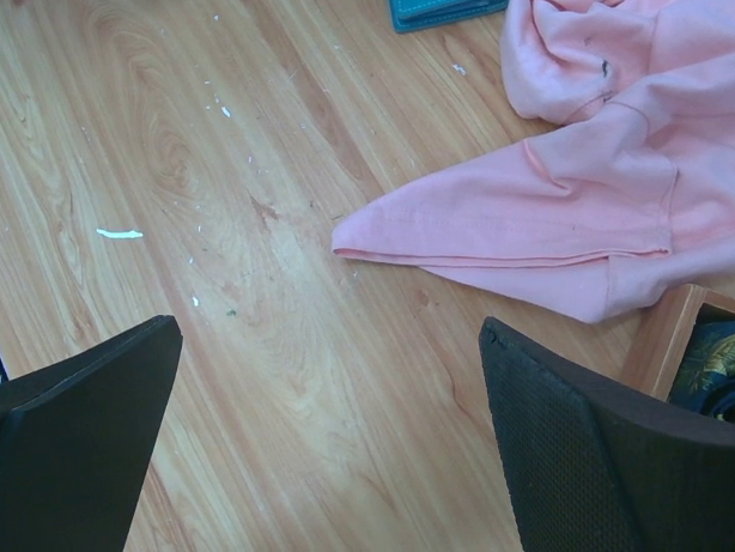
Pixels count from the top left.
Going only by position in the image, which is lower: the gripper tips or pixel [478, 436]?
Pixel [478, 436]

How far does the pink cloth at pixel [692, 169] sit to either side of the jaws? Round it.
Right 18 cm

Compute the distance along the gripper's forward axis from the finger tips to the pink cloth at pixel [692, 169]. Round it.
About 12 cm

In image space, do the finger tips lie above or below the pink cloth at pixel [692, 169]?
Below

